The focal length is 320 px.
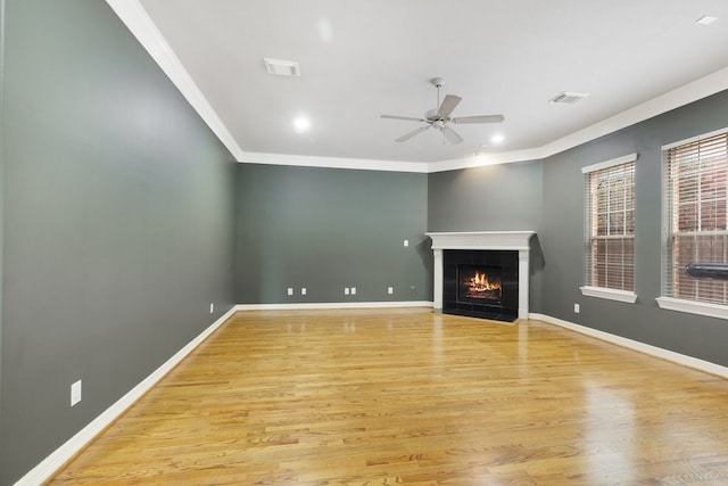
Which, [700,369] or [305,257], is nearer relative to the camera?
[700,369]

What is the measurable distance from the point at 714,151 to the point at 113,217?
5235mm

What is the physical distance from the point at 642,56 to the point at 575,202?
7.76ft

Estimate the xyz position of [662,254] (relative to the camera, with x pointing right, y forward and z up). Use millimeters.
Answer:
(3331, 3531, -127)

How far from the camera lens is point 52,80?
158cm

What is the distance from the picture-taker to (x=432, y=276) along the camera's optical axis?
640 cm

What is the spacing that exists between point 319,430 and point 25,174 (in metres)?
2.05

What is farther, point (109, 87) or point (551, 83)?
point (551, 83)

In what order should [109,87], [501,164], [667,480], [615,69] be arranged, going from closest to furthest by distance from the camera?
[667,480] → [109,87] → [615,69] → [501,164]

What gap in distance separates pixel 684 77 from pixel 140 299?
534 centimetres

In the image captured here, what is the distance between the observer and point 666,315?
11.4ft

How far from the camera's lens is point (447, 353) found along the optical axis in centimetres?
360

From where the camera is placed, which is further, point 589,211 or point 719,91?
point 589,211

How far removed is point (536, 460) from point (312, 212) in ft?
16.7

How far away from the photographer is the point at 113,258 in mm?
2086

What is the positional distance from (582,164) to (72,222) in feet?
18.7

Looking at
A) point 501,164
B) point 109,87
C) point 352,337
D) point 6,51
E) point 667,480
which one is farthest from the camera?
point 501,164

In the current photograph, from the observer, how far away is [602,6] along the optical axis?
86.8 inches

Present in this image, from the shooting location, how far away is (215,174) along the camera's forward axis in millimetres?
4434

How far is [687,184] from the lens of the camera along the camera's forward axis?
11.0ft

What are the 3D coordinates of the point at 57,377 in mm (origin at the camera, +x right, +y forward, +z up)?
(-1581, 1633, -692)

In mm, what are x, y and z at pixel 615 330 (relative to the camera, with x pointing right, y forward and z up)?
(3215, 4039, -1118)

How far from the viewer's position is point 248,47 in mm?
2684
